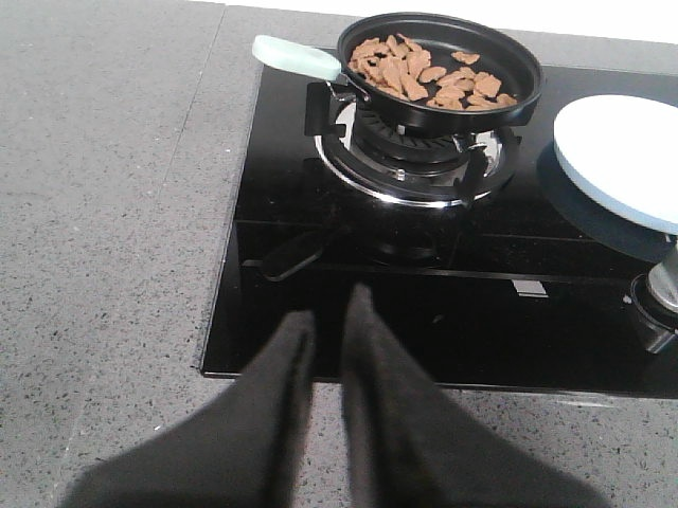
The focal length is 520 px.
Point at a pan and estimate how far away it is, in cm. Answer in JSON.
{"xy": [506, 58], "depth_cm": 44.6}
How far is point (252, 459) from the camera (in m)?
0.062
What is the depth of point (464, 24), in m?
0.465
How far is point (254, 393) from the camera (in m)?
0.083
